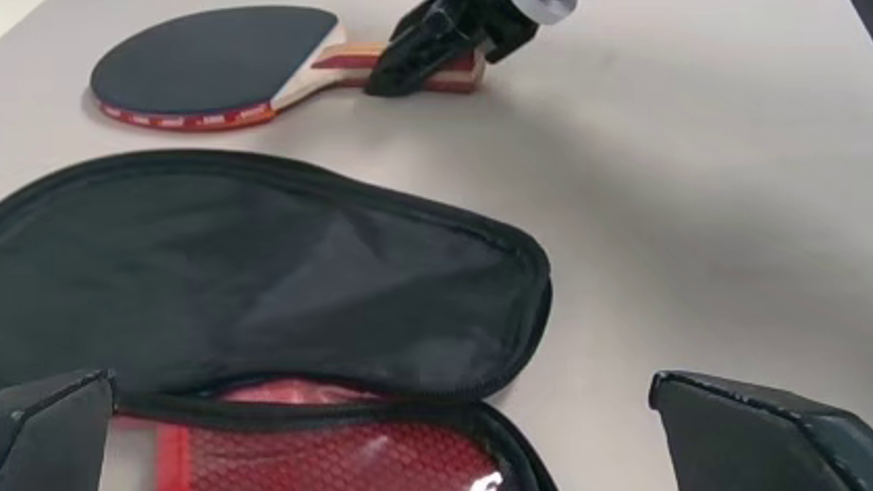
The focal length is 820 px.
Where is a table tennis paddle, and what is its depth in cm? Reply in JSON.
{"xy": [225, 69], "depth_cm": 51.7}
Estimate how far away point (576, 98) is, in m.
0.422
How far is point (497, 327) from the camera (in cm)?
30.4
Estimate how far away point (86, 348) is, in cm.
33.6
